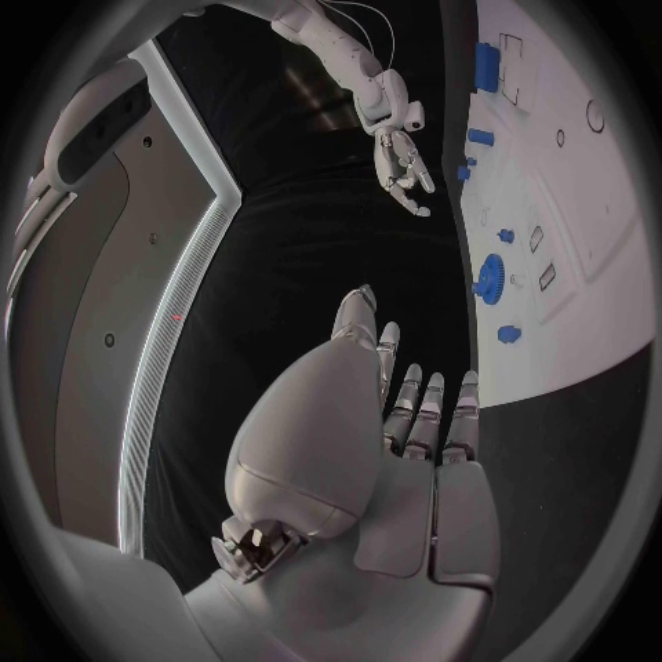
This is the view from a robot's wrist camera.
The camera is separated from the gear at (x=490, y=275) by 198 mm.
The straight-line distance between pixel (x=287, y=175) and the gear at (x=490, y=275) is 1407 mm.
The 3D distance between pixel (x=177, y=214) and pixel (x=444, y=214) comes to 1714 mm.
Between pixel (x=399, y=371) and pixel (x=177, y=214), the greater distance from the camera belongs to pixel (x=177, y=214).
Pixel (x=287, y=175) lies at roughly 1173 mm from the camera.
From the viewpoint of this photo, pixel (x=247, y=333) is 857 mm away.
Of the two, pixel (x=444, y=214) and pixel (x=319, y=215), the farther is pixel (x=319, y=215).
